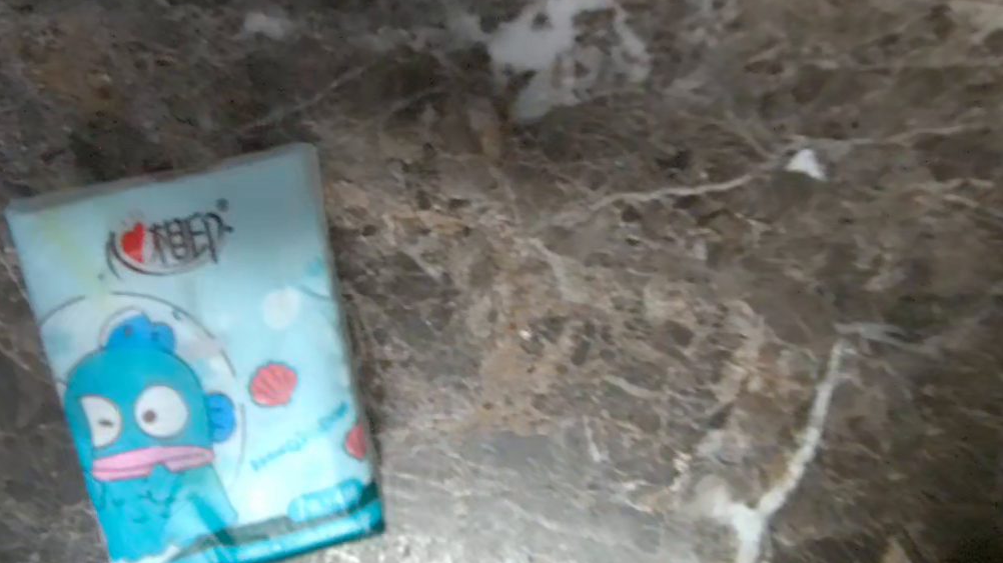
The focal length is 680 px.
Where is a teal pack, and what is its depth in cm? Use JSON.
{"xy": [181, 292], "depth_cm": 11.8}
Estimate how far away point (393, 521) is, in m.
0.159
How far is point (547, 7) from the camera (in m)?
0.138
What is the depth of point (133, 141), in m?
0.139
